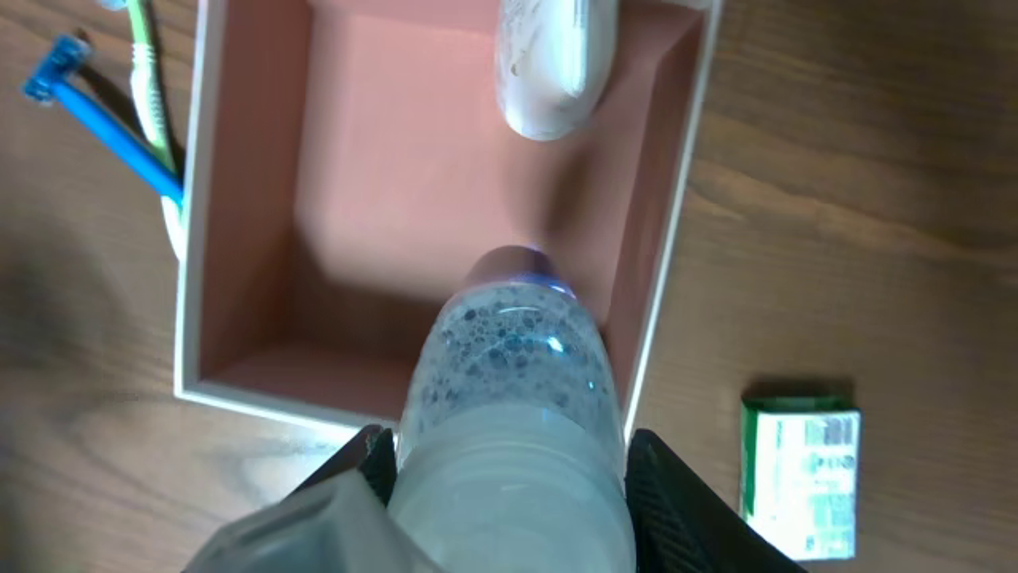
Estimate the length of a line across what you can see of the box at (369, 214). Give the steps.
Actual size ≈ 19.5 cm
Edge pixels: (185, 213), (676, 218)
Size in the image = √((676 - 185)² + (218 - 213)²) = 491 px
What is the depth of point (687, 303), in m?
0.29
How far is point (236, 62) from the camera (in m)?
0.21
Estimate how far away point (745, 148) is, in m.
0.28
